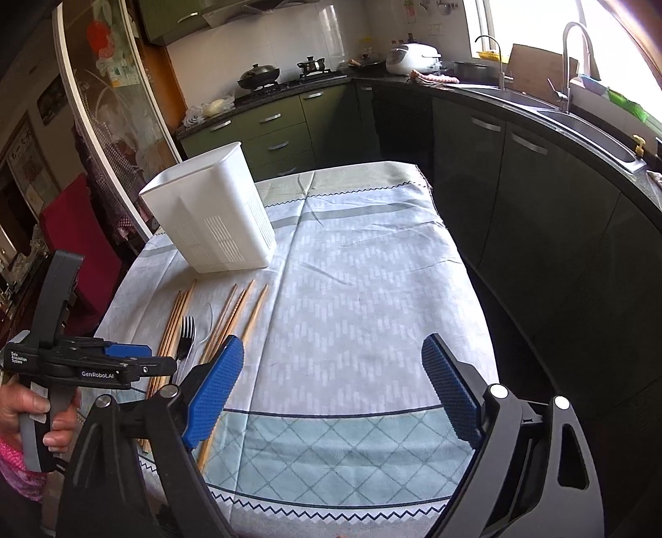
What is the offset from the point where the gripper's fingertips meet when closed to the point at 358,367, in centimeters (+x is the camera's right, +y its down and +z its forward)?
(2.6, 4.9, 9.0)

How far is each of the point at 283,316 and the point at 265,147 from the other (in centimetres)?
166.5

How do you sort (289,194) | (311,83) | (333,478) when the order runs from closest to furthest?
(333,478), (289,194), (311,83)

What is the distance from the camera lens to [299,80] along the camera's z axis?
4.956 feet

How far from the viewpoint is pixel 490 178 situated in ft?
2.291

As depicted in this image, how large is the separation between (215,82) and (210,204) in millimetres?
2112

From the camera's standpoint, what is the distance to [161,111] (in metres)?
1.171

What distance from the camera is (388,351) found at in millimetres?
223

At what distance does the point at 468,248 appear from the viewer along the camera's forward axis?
3.308ft

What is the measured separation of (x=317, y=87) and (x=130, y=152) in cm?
121.8

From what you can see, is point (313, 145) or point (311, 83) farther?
point (313, 145)

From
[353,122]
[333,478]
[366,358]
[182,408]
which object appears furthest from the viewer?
[353,122]

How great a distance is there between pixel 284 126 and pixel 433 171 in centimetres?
106.2

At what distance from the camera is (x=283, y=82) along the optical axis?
5.229ft

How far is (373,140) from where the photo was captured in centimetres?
156.6

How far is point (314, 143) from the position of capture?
1669mm

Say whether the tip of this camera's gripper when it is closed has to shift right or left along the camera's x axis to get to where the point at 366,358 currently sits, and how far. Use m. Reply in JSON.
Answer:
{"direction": "right", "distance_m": 0.033}

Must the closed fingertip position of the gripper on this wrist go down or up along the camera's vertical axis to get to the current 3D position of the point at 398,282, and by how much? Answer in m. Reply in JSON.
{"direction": "up", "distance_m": 0.026}

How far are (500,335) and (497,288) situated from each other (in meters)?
0.191

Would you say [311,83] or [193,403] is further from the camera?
[311,83]

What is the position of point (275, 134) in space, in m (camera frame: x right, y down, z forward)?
(-0.367, -0.956, 1.546)

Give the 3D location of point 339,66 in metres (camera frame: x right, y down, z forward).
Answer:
(0.097, -1.784, 1.672)

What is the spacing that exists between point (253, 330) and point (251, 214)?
0.131 meters

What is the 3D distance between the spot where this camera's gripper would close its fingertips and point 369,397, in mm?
103

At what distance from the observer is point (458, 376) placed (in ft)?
0.261

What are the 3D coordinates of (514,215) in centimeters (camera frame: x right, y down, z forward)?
(60.1, -18.5, 64.8)

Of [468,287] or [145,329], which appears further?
[145,329]
